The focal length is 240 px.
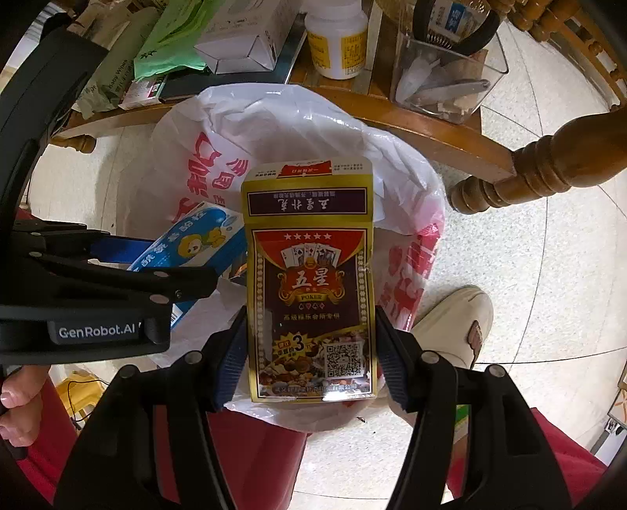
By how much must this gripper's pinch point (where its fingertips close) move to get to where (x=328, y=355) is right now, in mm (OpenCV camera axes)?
(5, 8, -32)

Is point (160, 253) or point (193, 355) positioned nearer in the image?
point (193, 355)

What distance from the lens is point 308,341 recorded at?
0.327ft

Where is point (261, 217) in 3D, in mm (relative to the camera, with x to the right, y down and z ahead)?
(-23, -15, 105)

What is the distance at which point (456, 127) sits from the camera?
0.562 ft

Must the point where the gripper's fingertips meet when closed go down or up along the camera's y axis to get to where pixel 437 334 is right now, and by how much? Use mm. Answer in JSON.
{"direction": "down", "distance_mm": 75}

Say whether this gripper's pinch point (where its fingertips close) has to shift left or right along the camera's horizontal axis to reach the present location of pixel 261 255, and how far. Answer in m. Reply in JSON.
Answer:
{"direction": "left", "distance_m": 0.025}

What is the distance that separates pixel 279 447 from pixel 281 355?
22.9 cm

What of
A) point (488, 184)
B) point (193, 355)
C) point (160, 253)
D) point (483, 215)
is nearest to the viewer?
point (193, 355)

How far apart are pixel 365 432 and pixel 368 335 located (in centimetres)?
42.2

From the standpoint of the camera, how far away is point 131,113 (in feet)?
0.677

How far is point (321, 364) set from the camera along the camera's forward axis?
0.097m

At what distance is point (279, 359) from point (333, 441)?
1.438 ft

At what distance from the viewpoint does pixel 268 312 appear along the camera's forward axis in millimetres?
104

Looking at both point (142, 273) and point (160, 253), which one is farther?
point (160, 253)

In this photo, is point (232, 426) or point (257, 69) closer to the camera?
point (257, 69)

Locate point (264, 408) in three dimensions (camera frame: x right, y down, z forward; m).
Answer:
(-0.036, 0.115, 0.148)

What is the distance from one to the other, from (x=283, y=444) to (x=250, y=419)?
0.052 meters

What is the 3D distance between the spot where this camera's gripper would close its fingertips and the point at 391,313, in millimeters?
58

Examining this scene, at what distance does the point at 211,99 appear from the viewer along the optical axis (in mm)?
140

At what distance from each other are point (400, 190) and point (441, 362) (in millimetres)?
119

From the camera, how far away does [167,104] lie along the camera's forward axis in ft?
0.643

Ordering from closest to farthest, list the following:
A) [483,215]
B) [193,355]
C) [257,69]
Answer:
[193,355] < [257,69] < [483,215]

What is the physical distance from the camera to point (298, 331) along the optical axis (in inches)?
3.97

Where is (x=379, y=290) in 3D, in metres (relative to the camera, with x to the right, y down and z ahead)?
(0.055, 0.032, 0.195)

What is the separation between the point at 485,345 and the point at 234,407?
42.5cm

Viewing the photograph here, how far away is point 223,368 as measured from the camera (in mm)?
73
